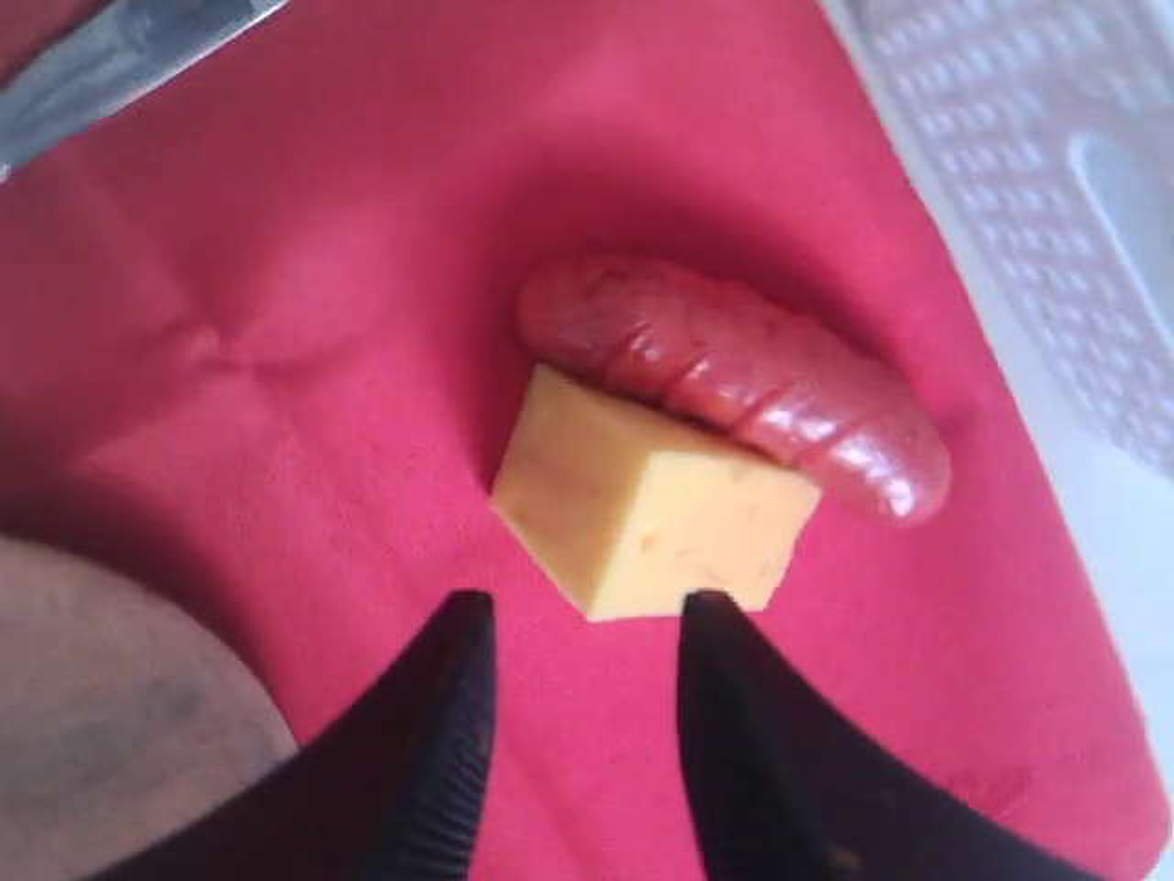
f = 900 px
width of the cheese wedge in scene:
3.8 cm
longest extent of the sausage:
9.2 cm
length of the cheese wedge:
6.2 cm
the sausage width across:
2.7 cm
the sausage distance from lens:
16.7 cm
